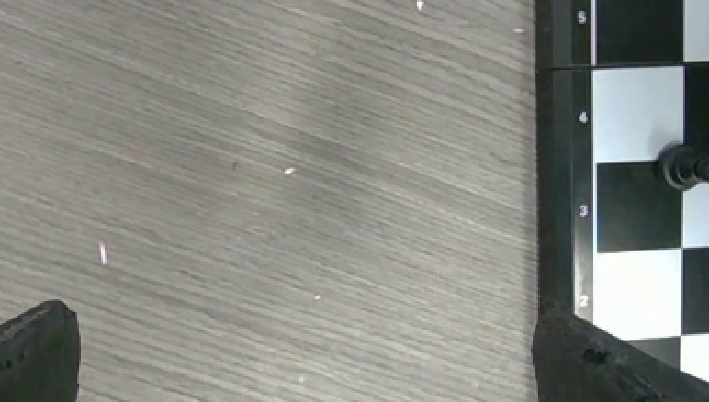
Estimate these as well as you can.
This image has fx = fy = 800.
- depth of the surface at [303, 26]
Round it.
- 27 cm
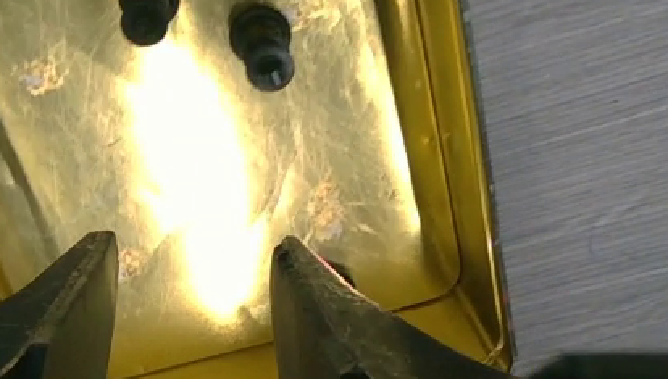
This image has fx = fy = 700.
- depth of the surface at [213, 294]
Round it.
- 26 cm
